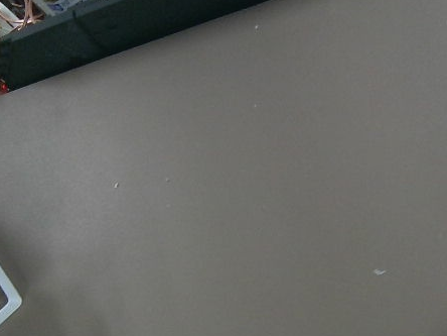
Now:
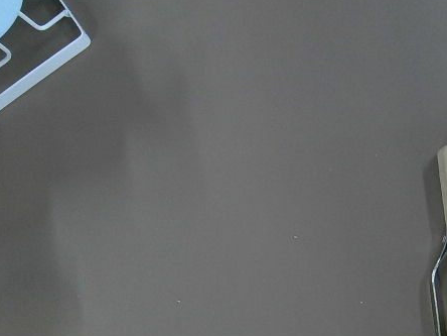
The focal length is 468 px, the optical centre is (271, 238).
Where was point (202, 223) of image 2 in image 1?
out of view
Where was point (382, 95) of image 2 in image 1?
[299, 332]
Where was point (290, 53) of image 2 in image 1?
[204, 296]
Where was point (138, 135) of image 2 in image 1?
out of view
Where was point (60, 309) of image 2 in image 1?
out of view
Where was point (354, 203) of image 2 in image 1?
out of view
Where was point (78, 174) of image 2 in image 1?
out of view
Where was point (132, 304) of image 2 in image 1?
out of view
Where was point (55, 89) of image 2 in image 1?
out of view
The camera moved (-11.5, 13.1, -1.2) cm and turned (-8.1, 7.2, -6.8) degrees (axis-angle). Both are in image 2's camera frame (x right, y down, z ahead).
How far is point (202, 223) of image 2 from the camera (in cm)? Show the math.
Match in image 1: out of view, so can't triangulate
Estimated depth: about 36.1 cm
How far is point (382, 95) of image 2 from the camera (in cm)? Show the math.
Match in image 1: (299, 332)
Lens distortion: small
With the camera's turn undone = (299, 332) rotated by (8.1, -7.2, 6.8) degrees = (233, 264)
Disparity in y = 264 - 95 = 169 px
Pixels from centre = 264 - 238 = 26 px
Depth = (focal length * move down - pixels from centre * move ahead) / disparity = (468 * 13.1 - 26 * (-1.2)) / 169 = (6130.8 - (-31.2)) / 169 = 6162 / 169 = 36.5 cm
